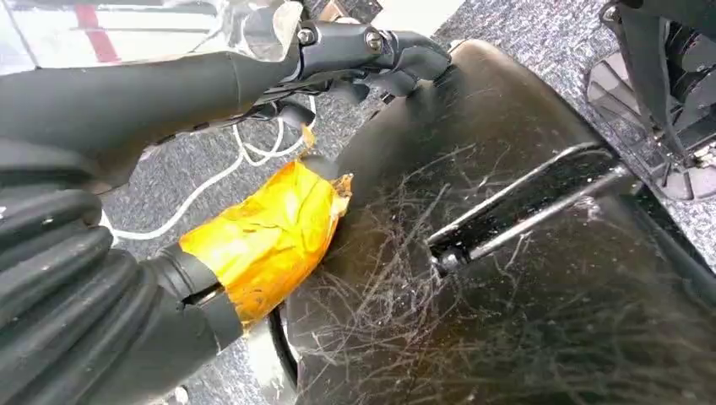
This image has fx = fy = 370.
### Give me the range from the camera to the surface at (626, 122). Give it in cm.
It's about 41.5 cm away.

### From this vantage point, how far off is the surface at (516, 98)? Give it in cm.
About 7.9 cm from the camera.

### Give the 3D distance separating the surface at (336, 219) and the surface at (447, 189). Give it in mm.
Best guess: 34 mm.

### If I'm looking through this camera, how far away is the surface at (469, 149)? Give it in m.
0.081 m, roughly.

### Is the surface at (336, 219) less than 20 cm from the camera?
yes

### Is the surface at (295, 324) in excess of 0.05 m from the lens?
yes

